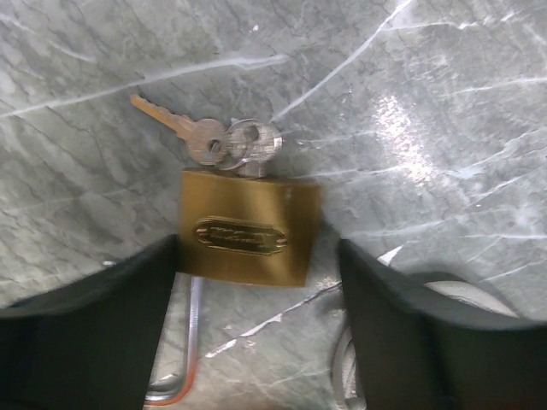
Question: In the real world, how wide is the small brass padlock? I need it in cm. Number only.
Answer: 5.5

